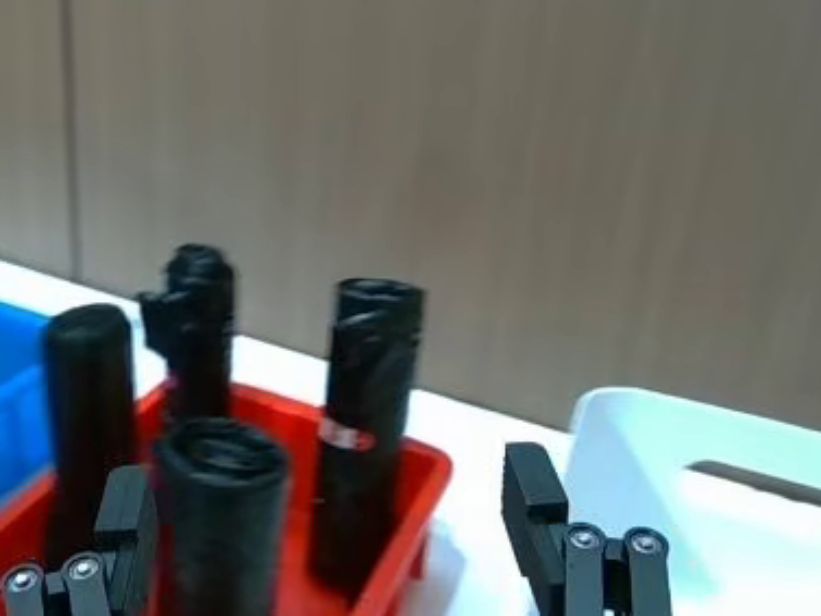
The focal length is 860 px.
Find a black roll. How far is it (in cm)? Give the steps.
Location: (88, 358)
Endpoints: (54, 437), (134, 436)
Apparent size = √((134 − 54)² + (437 − 436)²) = 80 px
True size ≈ 3.5 cm
Distance = focal length × true size ÷ apparent size = 860 × 3.5 ÷ 80 = 37.6 cm
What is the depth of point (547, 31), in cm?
53.4
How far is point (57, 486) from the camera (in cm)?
38.8
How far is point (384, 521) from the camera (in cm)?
44.0
